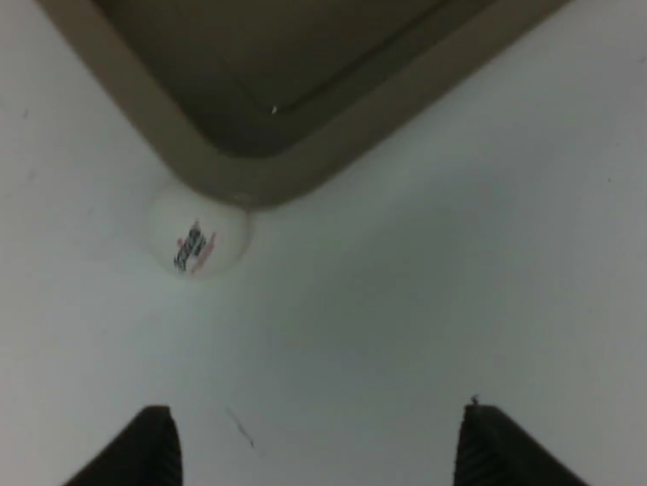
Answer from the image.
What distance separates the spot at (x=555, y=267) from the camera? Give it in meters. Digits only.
0.331
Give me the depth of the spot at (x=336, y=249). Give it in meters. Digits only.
0.329
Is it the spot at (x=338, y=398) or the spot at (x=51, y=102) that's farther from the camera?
spot at (x=51, y=102)
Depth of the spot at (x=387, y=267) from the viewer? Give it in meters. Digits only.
0.327
